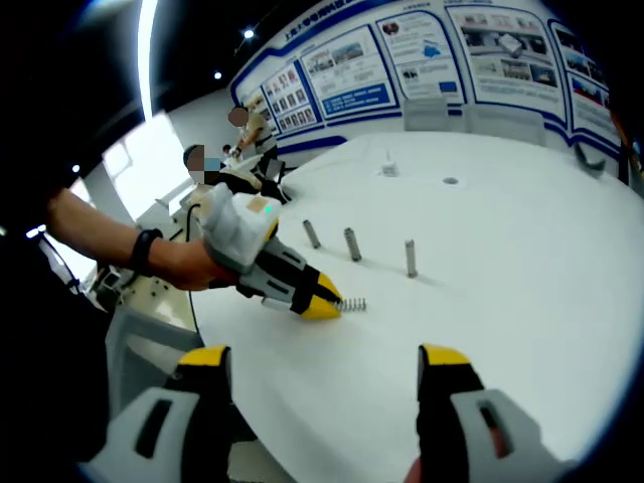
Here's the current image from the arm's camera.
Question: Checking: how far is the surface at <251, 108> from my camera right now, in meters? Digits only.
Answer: 3.381

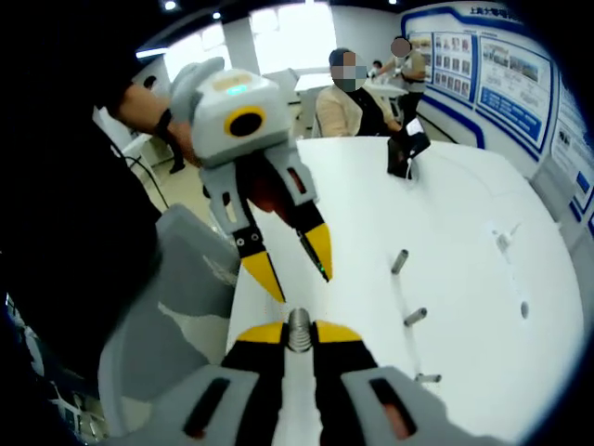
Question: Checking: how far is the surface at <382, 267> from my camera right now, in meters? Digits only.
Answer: 0.305

